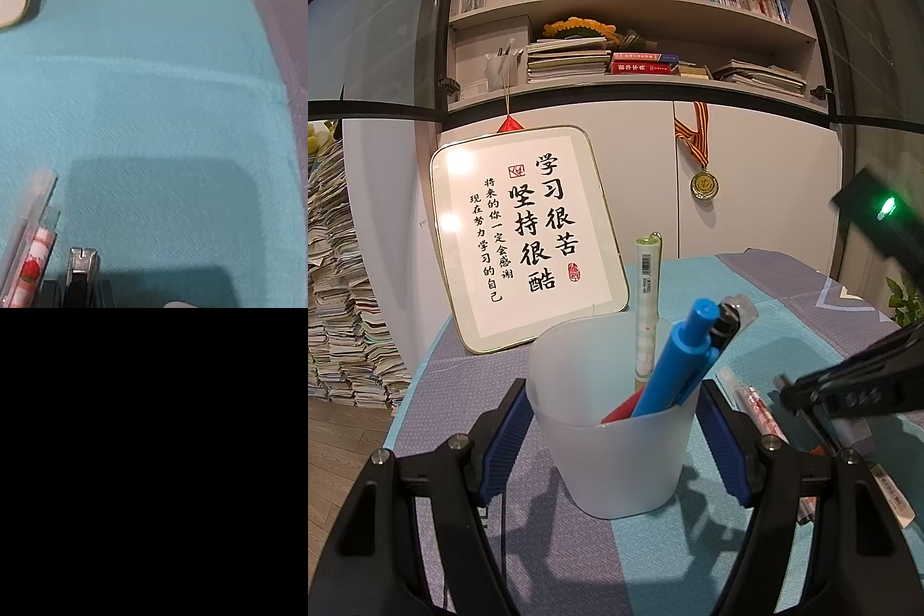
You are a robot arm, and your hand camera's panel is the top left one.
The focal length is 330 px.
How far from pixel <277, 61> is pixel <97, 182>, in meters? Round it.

0.17 m

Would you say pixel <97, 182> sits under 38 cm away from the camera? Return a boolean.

true

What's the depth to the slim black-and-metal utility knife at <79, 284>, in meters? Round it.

0.11 m

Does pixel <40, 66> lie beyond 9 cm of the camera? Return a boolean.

true

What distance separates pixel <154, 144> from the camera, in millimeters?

171 mm

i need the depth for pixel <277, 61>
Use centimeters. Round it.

23 cm

